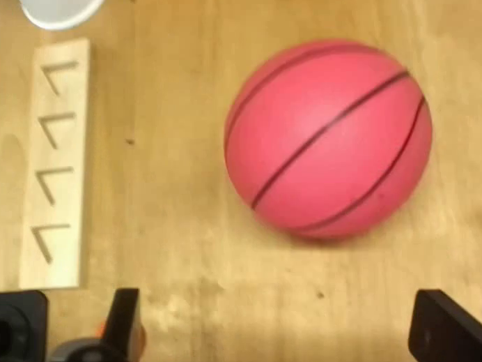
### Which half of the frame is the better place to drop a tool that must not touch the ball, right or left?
left

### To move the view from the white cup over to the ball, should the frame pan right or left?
right

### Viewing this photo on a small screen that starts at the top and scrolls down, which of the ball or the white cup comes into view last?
the ball

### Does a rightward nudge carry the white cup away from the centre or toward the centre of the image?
toward the centre

